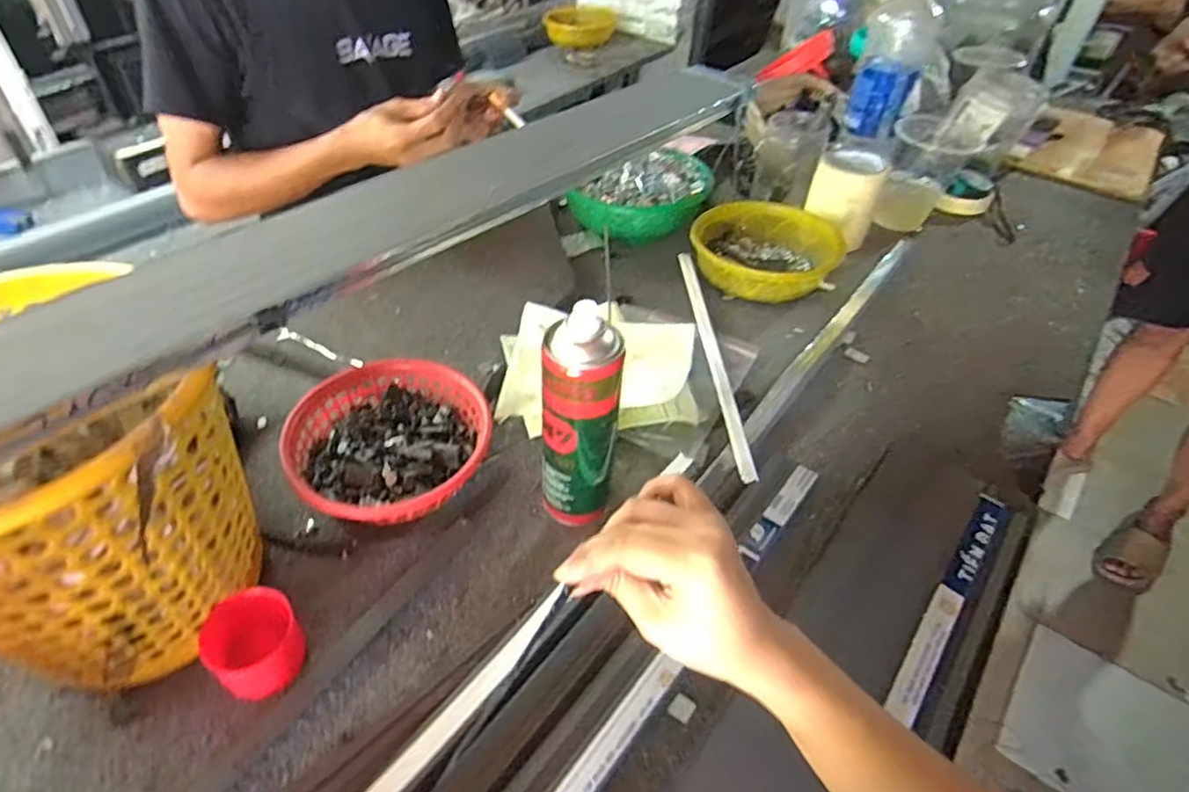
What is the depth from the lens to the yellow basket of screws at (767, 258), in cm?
86.1
